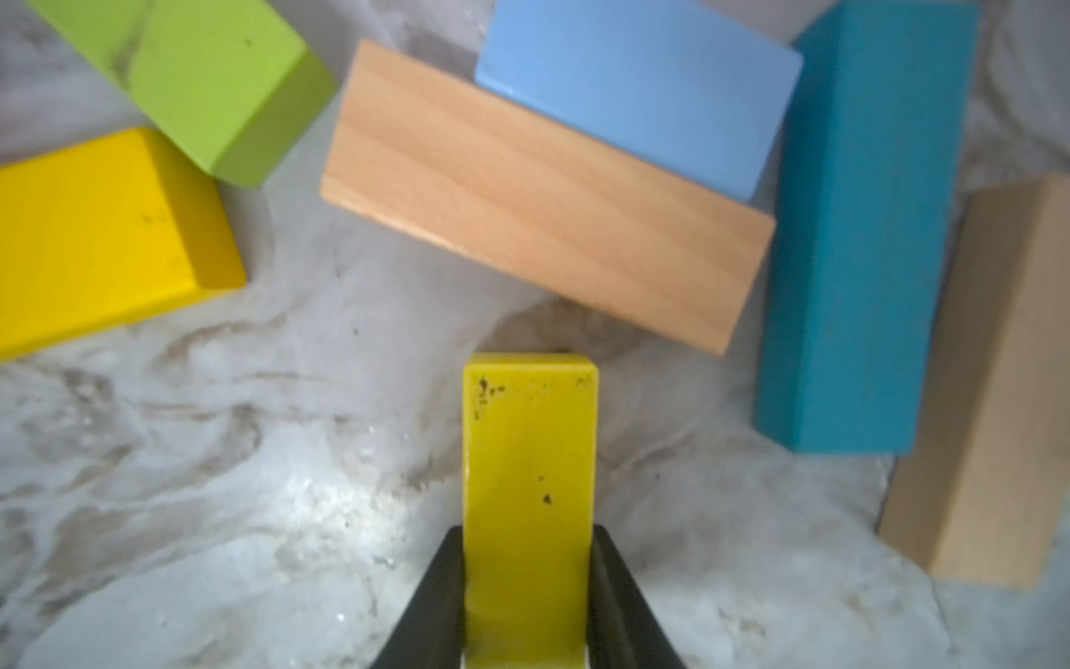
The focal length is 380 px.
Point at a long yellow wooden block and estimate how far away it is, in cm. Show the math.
Pixel: (529, 396)
Edge pixels: (464, 510), (592, 512)
Apparent size = √((592 − 464)² + (512 − 510)²) = 128 px
Real size ≈ 2.7 cm
Distance = focal length × real size ÷ apparent size = 380 × 2.7 ÷ 128 = 8.0 cm
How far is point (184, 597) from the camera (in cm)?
9.6
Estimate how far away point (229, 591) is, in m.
0.096
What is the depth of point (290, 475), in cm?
9.3
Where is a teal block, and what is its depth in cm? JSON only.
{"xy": [875, 112], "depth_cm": 7.6}
